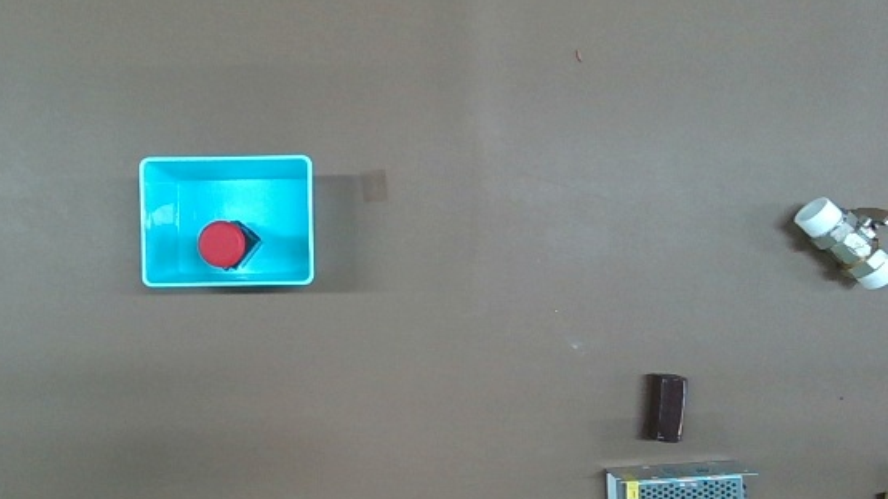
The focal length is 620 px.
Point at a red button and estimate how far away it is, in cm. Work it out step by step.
Pixel: (221, 242)
Edges: (199, 244), (245, 244)
Size in pixels = 245 - 199 = 46 px
True size ≈ 3.8 cm
Distance from the camera = focal length · true size / size in pixels = 620 · 3.8 / 46 = 51.2 cm
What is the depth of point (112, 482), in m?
0.592
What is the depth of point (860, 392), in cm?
60.0
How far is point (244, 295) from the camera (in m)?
0.589
